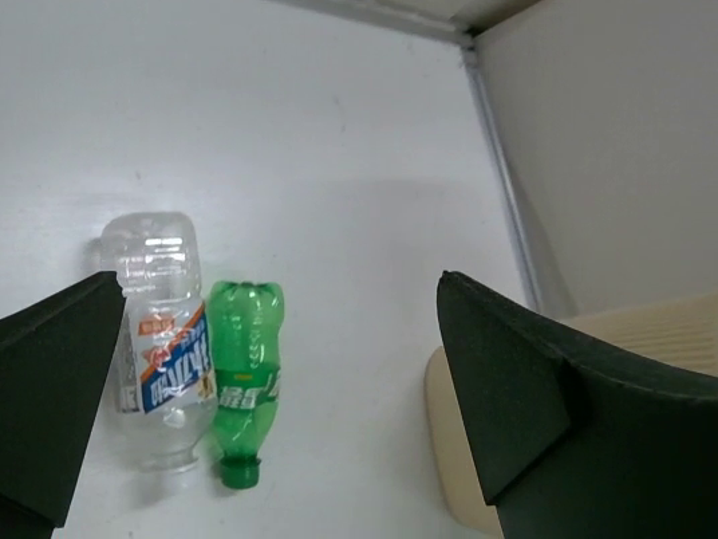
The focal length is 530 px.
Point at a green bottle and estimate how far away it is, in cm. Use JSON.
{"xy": [245, 311], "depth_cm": 41.0}
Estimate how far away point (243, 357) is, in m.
0.40
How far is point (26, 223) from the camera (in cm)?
38.8
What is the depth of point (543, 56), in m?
0.76
